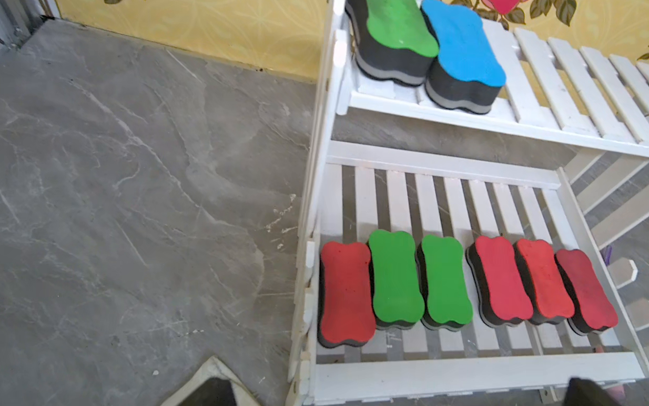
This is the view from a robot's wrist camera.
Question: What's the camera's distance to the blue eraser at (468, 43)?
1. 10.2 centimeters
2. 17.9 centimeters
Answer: 2. 17.9 centimeters

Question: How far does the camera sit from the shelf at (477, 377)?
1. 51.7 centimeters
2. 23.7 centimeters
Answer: 2. 23.7 centimeters

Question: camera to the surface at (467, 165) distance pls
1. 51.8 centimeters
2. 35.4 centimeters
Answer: 2. 35.4 centimeters

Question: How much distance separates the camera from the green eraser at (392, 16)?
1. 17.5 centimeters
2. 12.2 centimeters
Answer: 1. 17.5 centimeters

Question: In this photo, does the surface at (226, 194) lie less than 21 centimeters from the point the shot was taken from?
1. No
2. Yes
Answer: 1. No

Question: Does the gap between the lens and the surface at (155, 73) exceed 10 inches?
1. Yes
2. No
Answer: 1. Yes

